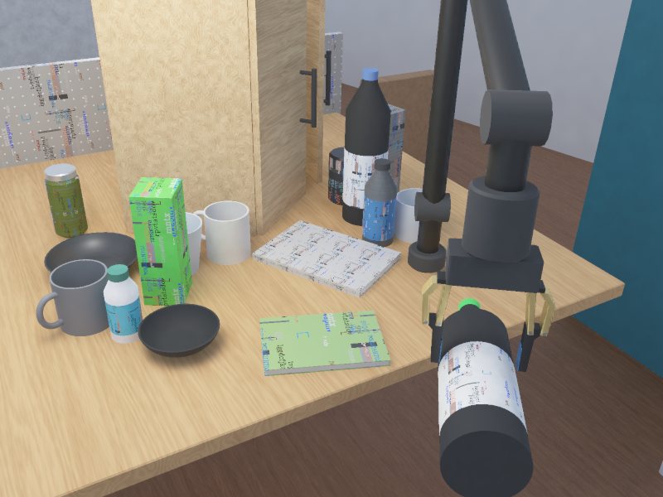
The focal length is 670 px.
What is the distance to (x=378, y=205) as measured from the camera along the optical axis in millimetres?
1262

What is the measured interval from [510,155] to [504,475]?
1.019 ft

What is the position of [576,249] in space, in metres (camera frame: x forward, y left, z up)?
(2.428, -0.887, -0.004)

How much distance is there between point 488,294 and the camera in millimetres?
1176

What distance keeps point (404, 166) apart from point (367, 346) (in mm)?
735

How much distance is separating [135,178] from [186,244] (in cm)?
23.3

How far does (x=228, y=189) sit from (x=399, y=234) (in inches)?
13.65

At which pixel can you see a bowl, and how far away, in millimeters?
[179,330], 1063 millimeters

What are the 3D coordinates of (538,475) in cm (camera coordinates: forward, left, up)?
(187.1, -57.7, -63.2)

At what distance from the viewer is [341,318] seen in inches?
42.78

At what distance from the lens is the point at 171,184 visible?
3.487 ft

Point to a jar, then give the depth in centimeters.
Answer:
(65, 200), 127.0 centimeters

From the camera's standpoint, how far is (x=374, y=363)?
1000 millimetres

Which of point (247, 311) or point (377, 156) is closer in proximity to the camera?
point (247, 311)

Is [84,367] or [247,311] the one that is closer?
[84,367]

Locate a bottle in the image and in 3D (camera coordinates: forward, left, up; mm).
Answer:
(363, 142), at (1292, -61, 204)

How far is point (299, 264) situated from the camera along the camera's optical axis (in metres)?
1.222

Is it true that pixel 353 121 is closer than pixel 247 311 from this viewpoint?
No

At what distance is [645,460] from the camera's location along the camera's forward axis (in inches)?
75.75

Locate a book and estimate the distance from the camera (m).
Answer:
(321,343), 1.030 m

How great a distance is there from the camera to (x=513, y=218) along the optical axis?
2.181 feet
